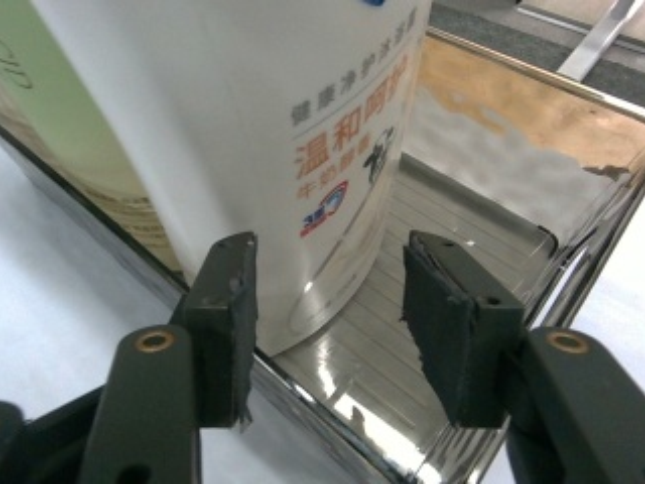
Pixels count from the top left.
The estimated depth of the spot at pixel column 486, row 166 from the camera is 222mm.
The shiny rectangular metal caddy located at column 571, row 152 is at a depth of 190mm.
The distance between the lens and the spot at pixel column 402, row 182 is 242mm.
